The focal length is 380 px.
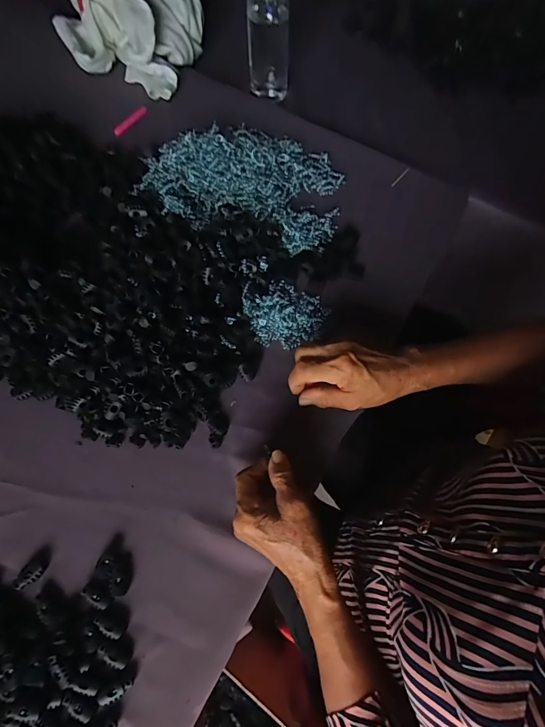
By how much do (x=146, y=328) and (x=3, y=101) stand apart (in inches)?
19.73

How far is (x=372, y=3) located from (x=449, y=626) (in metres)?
1.012

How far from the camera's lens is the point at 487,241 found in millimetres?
611

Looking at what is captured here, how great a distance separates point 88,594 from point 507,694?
336 mm

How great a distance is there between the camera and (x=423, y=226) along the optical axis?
62.1 centimetres

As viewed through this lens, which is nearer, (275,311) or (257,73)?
(275,311)

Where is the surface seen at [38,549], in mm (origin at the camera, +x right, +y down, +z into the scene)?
(-220, 180, 348)

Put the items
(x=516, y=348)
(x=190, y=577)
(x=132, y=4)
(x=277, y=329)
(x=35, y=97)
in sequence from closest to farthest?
1. (x=190, y=577)
2. (x=516, y=348)
3. (x=277, y=329)
4. (x=132, y=4)
5. (x=35, y=97)

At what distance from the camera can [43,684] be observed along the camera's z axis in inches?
11.35

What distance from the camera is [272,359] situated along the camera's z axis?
454 mm

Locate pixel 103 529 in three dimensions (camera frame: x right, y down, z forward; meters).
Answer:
(-0.164, 0.167, 0.359)

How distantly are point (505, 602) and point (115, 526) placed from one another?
0.335 m

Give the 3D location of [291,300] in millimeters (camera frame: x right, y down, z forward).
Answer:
(25, -68, 480)

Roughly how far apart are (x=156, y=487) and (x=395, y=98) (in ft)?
2.439

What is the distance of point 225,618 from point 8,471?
0.859 feet

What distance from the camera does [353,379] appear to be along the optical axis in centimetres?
35.8

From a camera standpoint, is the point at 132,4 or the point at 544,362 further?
the point at 132,4

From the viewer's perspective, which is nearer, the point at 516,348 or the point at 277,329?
the point at 516,348

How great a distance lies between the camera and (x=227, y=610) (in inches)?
12.81

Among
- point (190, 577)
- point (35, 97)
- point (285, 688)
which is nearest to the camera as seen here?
point (190, 577)

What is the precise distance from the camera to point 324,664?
268 mm

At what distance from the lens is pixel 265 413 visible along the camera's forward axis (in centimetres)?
41.5

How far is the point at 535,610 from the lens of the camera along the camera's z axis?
0.160 meters
